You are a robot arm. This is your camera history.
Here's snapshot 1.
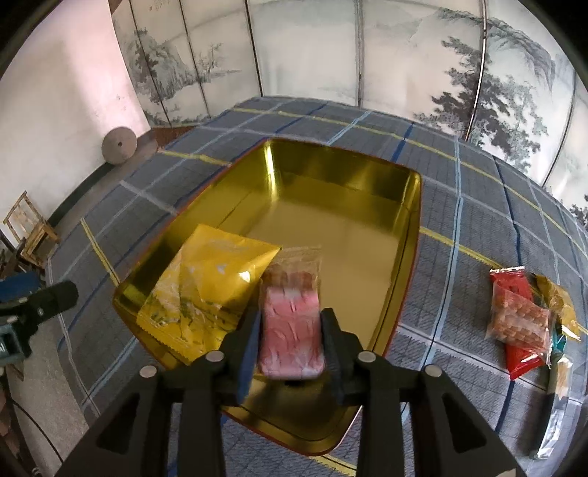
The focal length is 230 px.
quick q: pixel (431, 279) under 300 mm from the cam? yes
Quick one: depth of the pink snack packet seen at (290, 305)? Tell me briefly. The camera is 112 mm from the pink snack packet seen at (290, 305).
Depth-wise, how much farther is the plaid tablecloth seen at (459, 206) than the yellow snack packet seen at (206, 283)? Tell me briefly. The gap is 89 mm.
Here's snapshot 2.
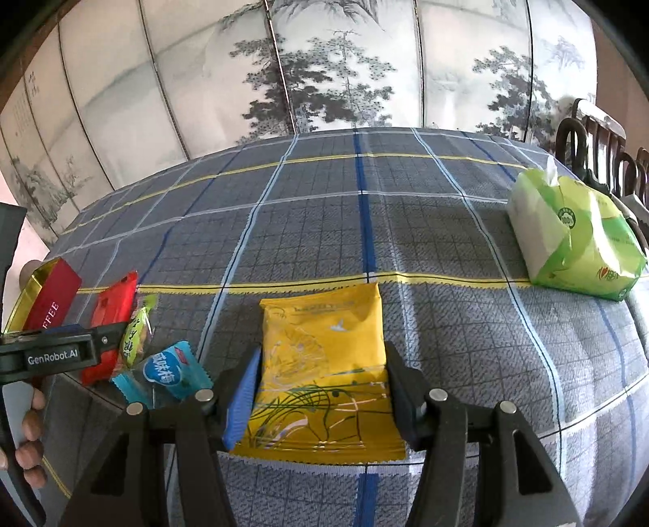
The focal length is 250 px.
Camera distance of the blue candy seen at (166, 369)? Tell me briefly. The depth is 112 mm.
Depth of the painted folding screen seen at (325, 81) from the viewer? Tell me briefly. It's about 643 mm away.
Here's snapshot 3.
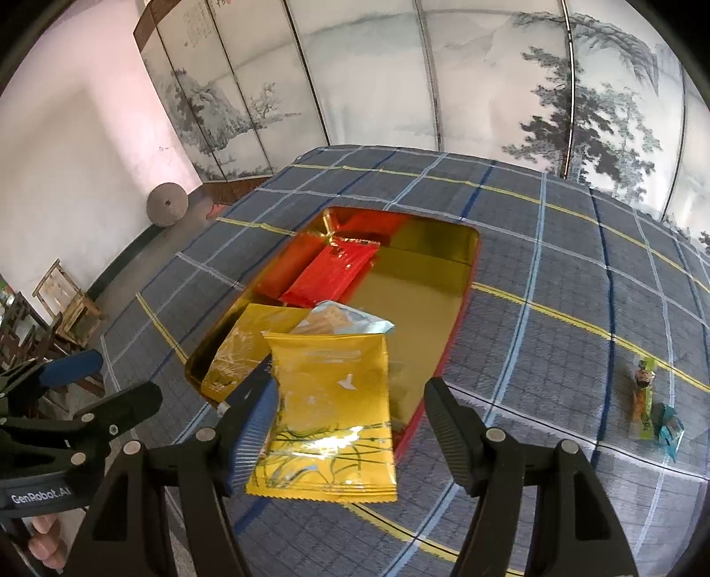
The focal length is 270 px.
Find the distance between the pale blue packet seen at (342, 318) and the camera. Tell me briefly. It's about 190 mm away.
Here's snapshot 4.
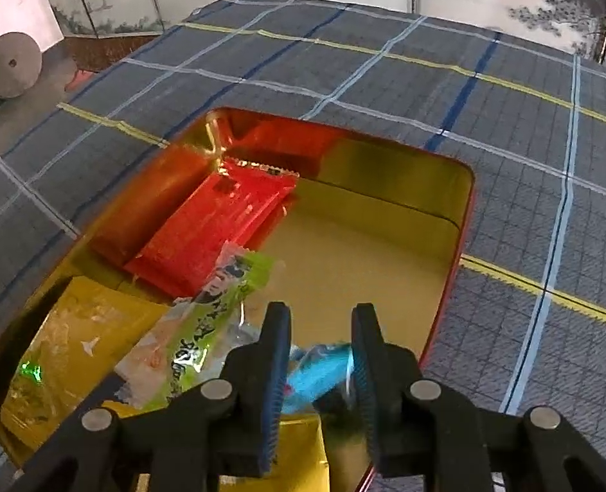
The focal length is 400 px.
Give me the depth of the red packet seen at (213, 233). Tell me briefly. About 228 mm from the camera.
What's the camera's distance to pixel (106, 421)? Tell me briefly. Around 66 mm.
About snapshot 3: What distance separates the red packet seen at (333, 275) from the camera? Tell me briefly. Estimated at 274 mm.
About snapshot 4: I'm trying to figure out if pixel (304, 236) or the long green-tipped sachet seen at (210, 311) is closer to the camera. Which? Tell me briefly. The long green-tipped sachet seen at (210, 311), it seems.
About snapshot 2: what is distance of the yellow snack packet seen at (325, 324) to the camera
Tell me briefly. Roughly 109 mm from the viewpoint.
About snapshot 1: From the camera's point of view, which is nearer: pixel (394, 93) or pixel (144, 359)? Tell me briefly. Pixel (144, 359) is closer.
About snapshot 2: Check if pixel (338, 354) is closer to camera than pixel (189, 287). yes
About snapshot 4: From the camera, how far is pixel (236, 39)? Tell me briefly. Close to 440 mm.
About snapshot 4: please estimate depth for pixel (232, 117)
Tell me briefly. Maybe 248 mm.
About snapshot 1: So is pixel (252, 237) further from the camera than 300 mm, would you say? no
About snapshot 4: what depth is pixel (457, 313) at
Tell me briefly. It's roughly 194 mm from the lens.
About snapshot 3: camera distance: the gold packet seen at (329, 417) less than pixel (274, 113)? yes
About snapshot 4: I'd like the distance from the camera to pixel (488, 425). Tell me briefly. Looks like 69 mm.
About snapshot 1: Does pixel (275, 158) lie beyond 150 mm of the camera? yes
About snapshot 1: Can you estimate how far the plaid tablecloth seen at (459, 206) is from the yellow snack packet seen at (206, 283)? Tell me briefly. 290 mm or so.
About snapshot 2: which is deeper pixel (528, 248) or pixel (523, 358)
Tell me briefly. Pixel (528, 248), it's more distant.
